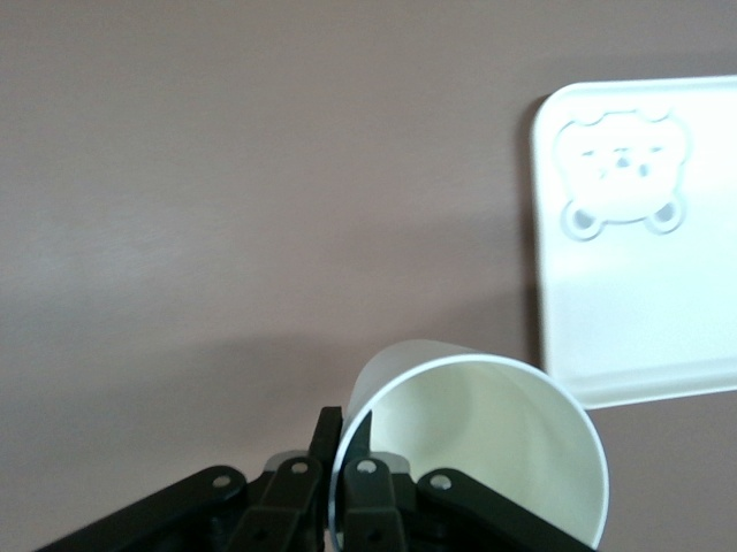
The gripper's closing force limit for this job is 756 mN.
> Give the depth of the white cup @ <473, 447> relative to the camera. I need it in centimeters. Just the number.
19.3
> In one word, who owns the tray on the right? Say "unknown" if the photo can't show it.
Unknown
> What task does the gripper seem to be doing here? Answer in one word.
Grasping
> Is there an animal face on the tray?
Yes, the tray has a bear-like face on it.
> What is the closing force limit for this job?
756 mN
